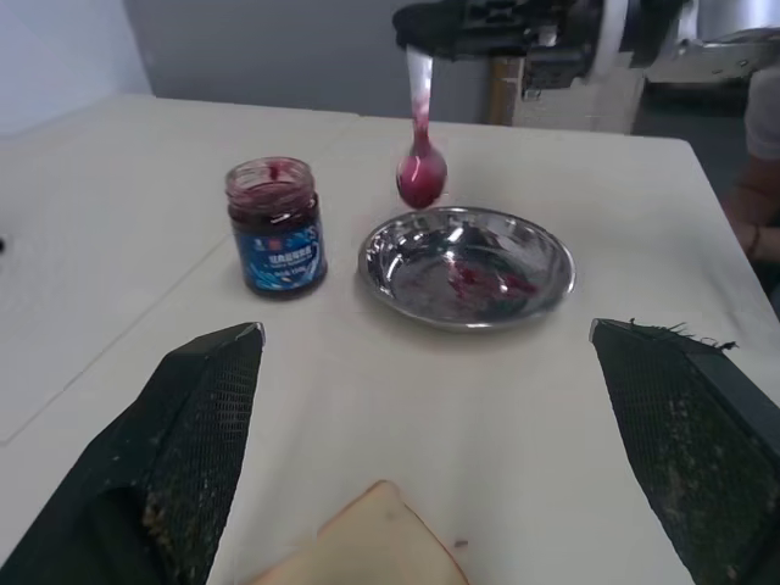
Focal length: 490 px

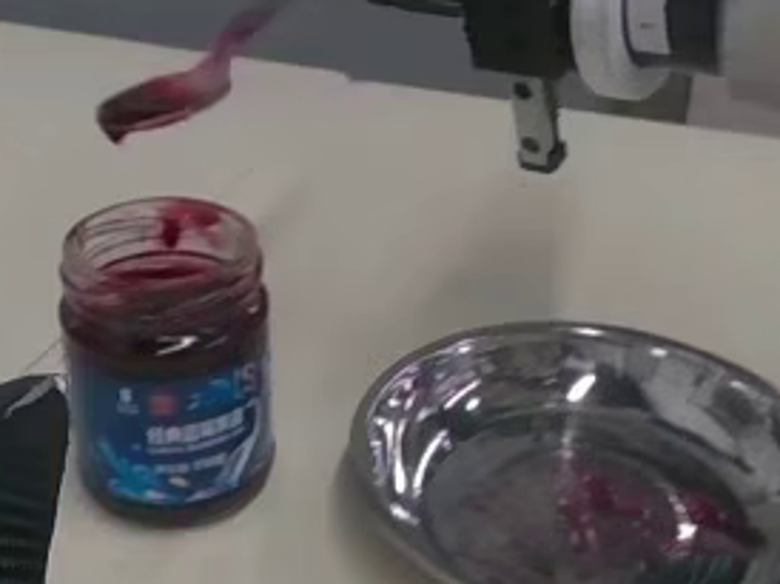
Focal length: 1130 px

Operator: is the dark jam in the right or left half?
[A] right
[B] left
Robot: B
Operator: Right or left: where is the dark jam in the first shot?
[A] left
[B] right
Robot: A
